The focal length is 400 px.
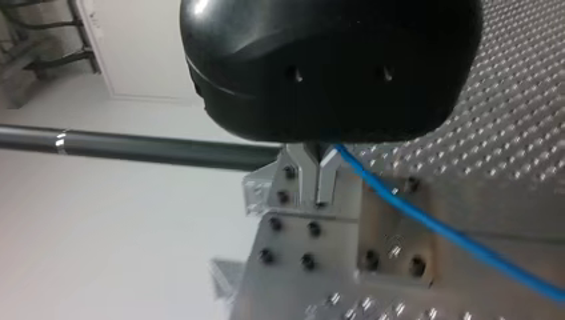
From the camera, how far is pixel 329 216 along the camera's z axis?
1.026 feet

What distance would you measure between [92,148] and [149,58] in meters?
1.304

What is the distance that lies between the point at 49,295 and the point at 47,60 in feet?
4.050

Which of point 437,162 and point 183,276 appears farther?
point 183,276

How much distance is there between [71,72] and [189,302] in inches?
57.25

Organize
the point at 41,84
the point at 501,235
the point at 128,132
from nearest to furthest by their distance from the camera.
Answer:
the point at 501,235 < the point at 128,132 < the point at 41,84

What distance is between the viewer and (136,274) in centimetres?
117.2

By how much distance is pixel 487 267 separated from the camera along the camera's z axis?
27.4cm

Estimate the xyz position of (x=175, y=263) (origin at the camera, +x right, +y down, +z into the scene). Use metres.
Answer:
(-0.329, 0.267, 1.193)

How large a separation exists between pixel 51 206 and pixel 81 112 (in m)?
0.505

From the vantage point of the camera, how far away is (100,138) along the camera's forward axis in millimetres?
449

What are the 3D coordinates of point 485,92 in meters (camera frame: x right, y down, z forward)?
(0.216, -0.087, 0.442)

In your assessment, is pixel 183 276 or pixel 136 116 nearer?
pixel 183 276

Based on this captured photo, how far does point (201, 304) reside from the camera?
1.116m

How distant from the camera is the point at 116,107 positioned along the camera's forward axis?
5.685ft

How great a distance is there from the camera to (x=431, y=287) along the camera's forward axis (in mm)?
265

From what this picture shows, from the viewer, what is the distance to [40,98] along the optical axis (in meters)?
1.826
